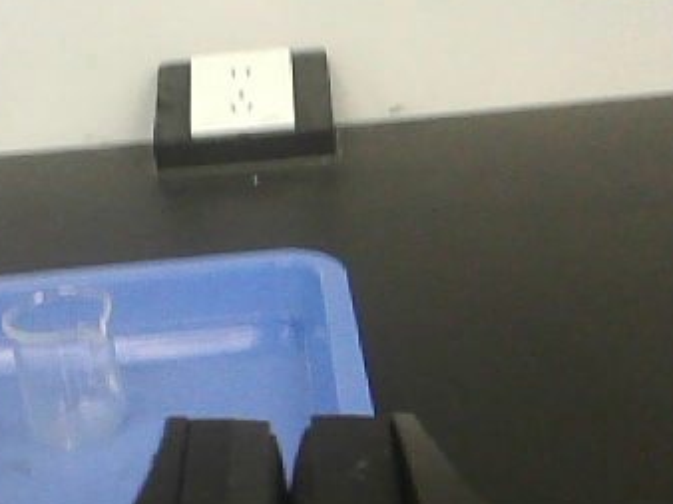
The spot at [64, 395] has a depth from the camera of 43.7 cm.
Between the spot at [186, 92] and the spot at [512, 208], the lens is nearest to the spot at [512, 208].
In this image, the depth of the spot at [530, 265] is roughly 59.5 cm.
The estimated depth of the spot at [462, 38] from the camera is 86.3 cm.
